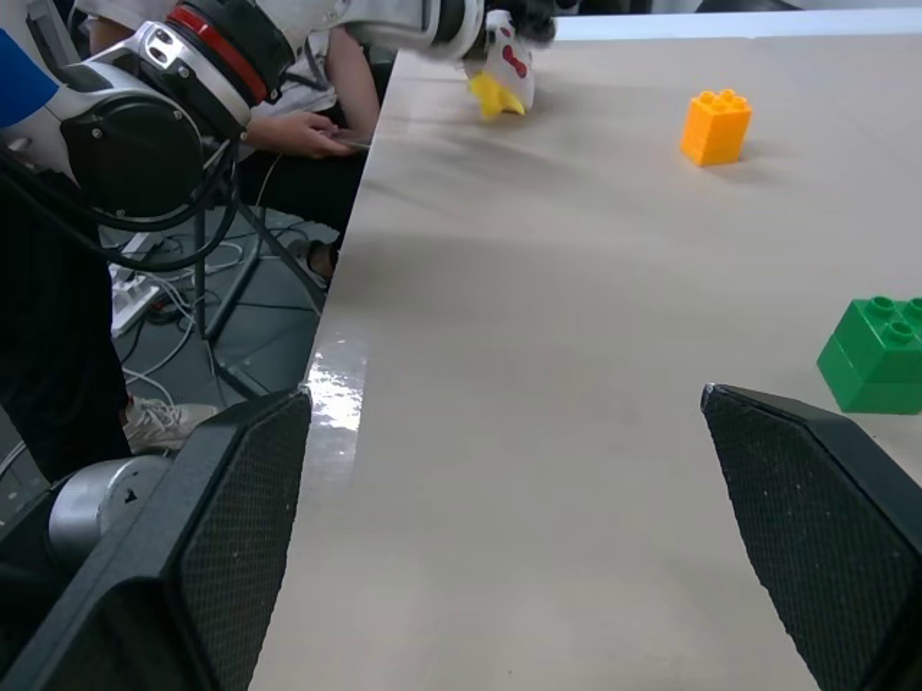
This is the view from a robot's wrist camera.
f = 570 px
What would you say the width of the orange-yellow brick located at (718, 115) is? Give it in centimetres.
About 3.9 cm across.

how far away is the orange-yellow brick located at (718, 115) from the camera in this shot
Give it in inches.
14.7 in from the camera.

